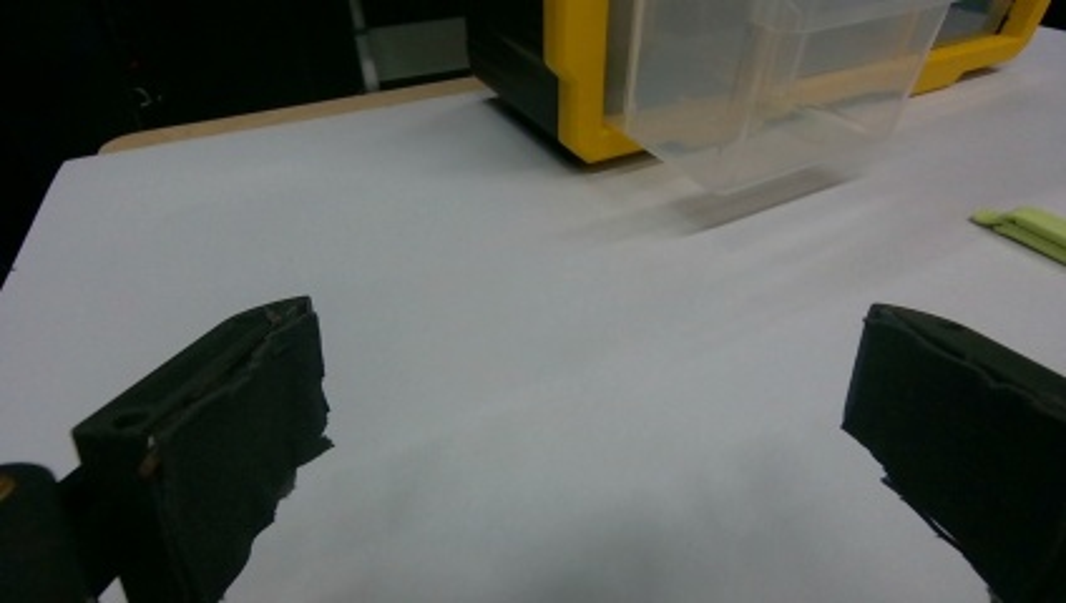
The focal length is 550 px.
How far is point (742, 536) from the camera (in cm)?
14.0
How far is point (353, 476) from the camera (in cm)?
15.6
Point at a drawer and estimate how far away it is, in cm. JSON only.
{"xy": [768, 86], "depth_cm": 20.5}
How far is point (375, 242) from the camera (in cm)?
25.2
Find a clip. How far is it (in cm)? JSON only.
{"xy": [1024, 229], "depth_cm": 23.8}
